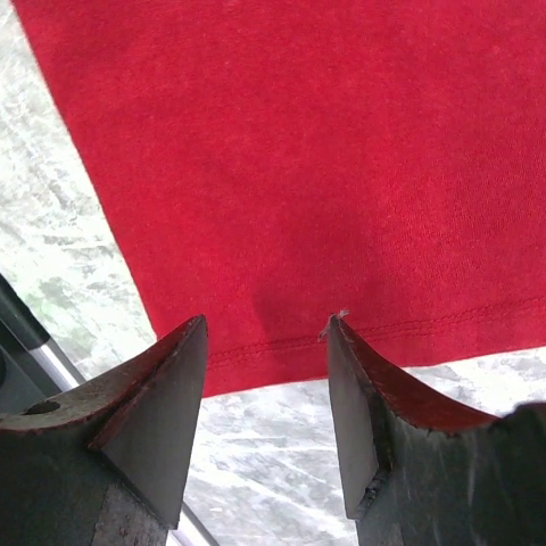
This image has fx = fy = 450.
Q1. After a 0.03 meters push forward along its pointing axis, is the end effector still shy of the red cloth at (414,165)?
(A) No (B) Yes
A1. B

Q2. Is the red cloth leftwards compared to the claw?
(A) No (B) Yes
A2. A

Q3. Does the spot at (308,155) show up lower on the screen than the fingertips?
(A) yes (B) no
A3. B

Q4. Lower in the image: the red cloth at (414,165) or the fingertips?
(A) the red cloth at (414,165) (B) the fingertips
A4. B

